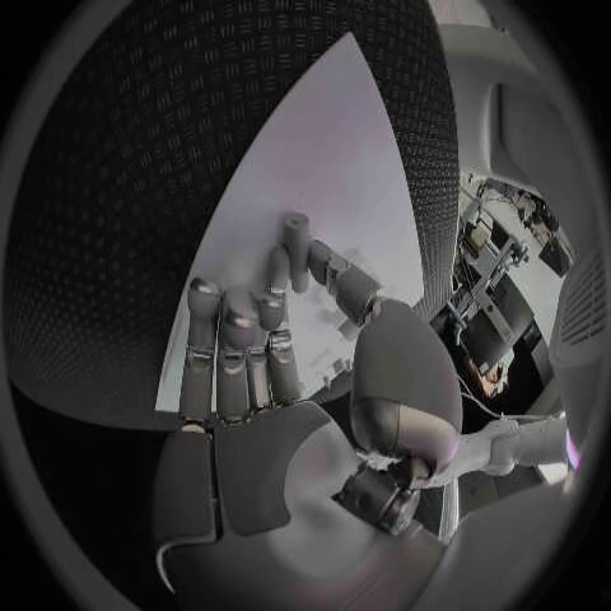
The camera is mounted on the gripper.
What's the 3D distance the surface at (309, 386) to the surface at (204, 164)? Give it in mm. about 378 mm
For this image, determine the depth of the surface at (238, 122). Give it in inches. about 2.5 in
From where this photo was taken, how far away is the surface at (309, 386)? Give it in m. about 0.376 m
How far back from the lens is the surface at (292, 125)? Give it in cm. about 7.0 cm
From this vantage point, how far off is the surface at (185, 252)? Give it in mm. about 93 mm
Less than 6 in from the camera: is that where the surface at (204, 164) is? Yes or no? yes
